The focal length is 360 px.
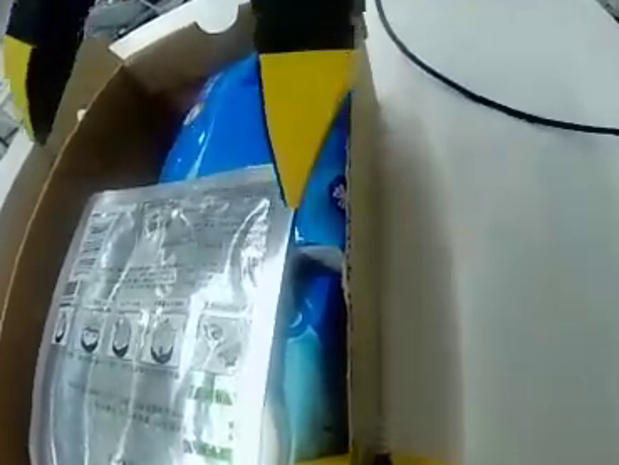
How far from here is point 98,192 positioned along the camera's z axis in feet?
0.571

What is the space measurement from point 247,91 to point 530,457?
20.8cm

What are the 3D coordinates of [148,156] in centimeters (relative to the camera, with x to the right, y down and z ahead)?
(-10.6, -5.3, 21.4)

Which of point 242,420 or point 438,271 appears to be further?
point 438,271

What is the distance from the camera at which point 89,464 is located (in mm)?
89

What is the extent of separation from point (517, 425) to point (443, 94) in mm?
198

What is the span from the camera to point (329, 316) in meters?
0.107

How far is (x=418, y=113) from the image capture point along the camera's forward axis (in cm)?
20.8

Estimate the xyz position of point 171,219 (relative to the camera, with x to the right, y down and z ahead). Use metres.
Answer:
(-0.054, -0.007, 0.133)

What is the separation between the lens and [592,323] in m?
0.117

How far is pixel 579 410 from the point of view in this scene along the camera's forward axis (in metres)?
0.101

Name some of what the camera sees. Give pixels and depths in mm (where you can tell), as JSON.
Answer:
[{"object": "black cable", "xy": [527, 116]}, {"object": "white desk", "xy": [564, 328], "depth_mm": 121}]

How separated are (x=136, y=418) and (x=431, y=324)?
12.3cm

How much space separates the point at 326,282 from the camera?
113 millimetres

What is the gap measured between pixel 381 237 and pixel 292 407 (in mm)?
100

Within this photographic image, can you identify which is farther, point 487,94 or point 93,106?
point 487,94

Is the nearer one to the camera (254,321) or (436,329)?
(254,321)

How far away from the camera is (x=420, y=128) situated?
201 millimetres
